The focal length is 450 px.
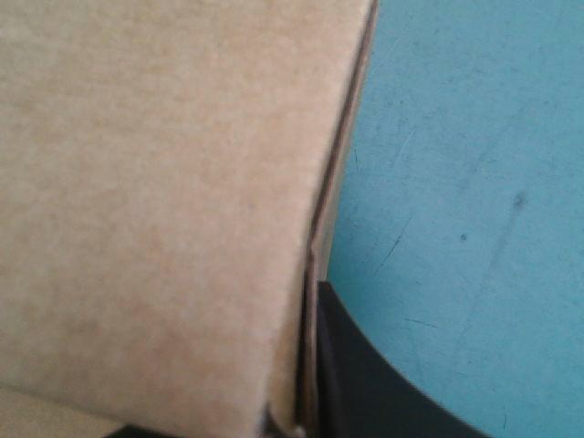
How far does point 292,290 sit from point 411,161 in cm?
17.2

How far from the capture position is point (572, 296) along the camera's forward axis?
0.791 feet

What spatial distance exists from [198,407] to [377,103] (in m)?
0.214

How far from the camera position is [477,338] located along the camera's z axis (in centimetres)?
24.3

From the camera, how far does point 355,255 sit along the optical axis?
24.9 centimetres

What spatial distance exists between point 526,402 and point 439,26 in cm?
20.8

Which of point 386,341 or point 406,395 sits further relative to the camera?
point 386,341

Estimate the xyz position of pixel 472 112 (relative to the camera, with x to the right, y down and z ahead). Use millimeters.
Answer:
(99, -47, 249)

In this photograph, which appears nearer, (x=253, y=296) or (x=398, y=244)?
(x=253, y=296)

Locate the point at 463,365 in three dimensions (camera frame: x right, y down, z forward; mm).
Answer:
(92, 90, 243)

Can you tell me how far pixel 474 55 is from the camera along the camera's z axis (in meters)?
0.251

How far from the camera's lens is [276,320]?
0.299 ft

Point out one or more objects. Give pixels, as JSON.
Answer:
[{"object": "board", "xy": [165, 202]}]

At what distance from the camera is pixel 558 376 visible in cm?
24.0

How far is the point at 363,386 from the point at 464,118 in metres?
0.208

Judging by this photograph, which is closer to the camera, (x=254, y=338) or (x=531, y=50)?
(x=254, y=338)

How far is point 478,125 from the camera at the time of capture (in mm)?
248

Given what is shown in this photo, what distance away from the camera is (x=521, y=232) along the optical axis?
0.246 metres
